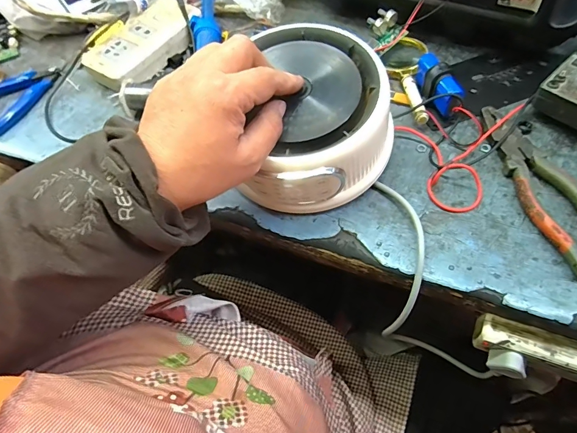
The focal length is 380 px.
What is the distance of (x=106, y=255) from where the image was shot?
0.869ft

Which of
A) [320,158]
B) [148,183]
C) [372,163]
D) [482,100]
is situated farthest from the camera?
[482,100]

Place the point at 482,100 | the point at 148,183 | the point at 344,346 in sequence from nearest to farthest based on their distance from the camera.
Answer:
1. the point at 148,183
2. the point at 482,100
3. the point at 344,346

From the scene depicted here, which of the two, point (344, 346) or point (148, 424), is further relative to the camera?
point (344, 346)

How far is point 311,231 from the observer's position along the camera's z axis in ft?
1.180

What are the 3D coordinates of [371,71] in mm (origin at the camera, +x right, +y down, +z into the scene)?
(76, -130, 337)

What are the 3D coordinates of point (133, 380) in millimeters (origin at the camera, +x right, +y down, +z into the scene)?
(-109, 118, 288)

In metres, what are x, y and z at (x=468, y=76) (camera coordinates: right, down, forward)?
(0.213, -0.165, 0.430)

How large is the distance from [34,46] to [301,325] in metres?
0.553

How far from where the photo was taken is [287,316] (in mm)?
595

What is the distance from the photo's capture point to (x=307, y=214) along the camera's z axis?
36.5 cm

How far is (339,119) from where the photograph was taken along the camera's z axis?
0.317 metres

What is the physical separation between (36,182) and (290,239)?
0.193 meters

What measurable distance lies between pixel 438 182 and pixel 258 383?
9.83 inches

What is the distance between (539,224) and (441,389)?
0.921 feet

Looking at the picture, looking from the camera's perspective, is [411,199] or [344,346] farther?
[344,346]

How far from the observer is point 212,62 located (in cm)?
28.2

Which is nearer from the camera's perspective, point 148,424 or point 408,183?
point 148,424

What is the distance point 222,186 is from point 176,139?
0.044m

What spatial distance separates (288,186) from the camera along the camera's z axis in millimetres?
323

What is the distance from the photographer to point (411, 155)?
38.9cm

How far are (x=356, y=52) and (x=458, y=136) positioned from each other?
14.3 cm

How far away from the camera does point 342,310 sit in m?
1.031
